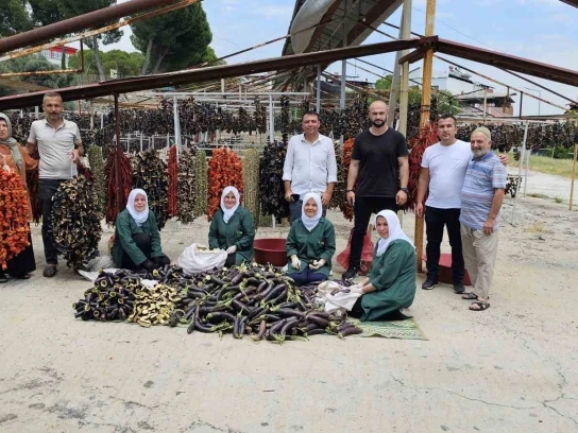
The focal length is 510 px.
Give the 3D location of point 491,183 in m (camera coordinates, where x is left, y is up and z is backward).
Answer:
(-2.01, 0.33, -5.16)

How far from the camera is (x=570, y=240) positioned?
9.33 meters

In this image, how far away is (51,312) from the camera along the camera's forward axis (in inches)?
190

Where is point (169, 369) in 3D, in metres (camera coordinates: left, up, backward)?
(0.87, -1.12, -3.70)

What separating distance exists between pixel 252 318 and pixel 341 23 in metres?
7.32

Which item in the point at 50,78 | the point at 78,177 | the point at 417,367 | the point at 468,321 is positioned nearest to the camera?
the point at 417,367

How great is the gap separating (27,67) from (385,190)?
31644mm

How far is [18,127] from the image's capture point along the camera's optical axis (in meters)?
8.97

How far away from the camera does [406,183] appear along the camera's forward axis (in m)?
5.72

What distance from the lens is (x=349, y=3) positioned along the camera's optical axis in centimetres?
898

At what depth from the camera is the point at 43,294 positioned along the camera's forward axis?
5.37m

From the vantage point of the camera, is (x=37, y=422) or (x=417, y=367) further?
(x=417, y=367)

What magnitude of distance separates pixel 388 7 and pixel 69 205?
6.08 m

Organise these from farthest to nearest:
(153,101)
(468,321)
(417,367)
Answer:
(153,101), (468,321), (417,367)

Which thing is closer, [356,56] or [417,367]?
[417,367]

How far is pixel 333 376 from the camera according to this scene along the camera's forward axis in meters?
3.65

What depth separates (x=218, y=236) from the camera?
240 inches

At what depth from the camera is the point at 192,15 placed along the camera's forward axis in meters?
34.6

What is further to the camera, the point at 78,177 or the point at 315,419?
the point at 78,177

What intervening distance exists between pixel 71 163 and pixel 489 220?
4667 mm

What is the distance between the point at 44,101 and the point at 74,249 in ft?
5.57

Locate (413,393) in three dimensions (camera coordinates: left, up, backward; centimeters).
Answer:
(-83, -118, -345)

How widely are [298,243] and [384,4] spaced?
16.5 feet
